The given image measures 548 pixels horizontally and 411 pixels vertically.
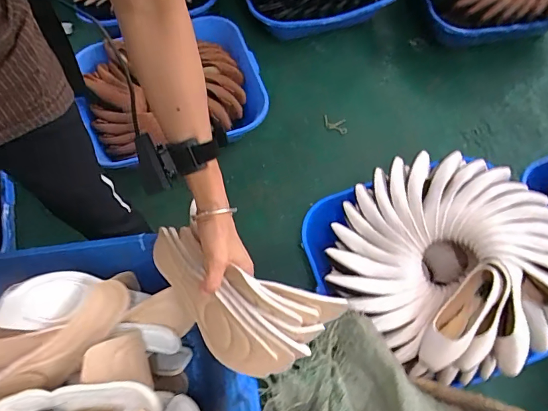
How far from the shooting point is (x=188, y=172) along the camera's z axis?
448 millimetres

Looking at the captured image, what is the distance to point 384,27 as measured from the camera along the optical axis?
164.5 cm

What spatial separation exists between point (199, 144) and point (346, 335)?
42.2 centimetres

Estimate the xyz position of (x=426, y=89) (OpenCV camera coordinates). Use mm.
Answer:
(584, -445, 1550)

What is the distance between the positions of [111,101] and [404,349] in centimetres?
111.6

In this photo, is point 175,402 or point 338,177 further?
point 338,177

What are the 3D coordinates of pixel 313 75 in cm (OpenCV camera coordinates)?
(15.9, -51.8, 160.7)

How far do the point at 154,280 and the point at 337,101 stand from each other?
115.3cm

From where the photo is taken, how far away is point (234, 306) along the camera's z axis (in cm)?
44.6

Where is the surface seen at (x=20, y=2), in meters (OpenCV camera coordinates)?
(-0.319, -0.256, 0.507)

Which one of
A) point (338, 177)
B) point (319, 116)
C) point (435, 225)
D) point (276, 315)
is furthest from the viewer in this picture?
point (319, 116)

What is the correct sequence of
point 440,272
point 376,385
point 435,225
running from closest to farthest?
point 376,385, point 435,225, point 440,272

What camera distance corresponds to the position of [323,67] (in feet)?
5.349

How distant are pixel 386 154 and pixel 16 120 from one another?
40.94 inches

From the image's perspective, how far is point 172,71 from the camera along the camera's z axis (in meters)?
0.408

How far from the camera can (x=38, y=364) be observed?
1.547 feet

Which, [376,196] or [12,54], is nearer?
[12,54]

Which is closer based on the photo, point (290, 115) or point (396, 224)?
point (396, 224)

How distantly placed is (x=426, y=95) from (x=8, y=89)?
1.374 m

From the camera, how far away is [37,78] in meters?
0.541

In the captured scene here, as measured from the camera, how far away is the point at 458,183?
3.312 ft

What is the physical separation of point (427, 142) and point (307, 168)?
38.9cm

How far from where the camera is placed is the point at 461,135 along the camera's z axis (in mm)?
1364
